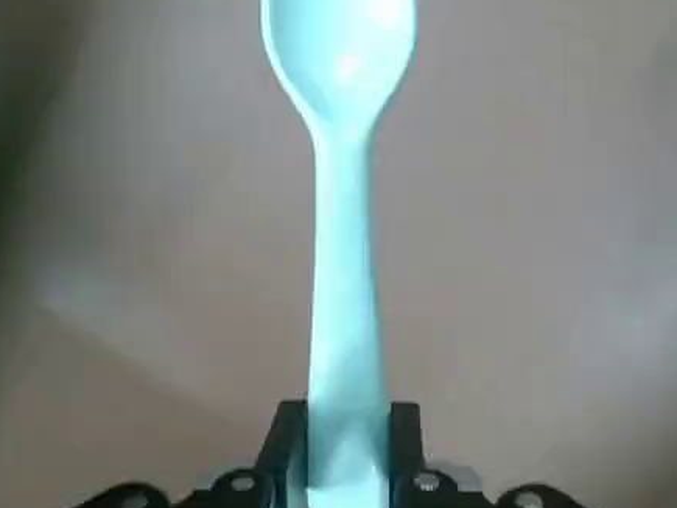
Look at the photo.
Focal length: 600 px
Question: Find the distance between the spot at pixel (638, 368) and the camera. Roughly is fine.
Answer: From where the picture was taken, the spot at pixel (638, 368) is about 449 millimetres away.

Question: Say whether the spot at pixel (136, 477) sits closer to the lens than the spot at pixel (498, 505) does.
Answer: No

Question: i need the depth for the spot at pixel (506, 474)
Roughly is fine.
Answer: From where the picture was taken, the spot at pixel (506, 474) is about 517 millimetres away.

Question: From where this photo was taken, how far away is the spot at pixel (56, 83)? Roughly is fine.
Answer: Looking through the camera, the spot at pixel (56, 83) is about 445 millimetres away.

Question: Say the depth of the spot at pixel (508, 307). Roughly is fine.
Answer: Relative to the camera, the spot at pixel (508, 307) sits at a depth of 449 millimetres.

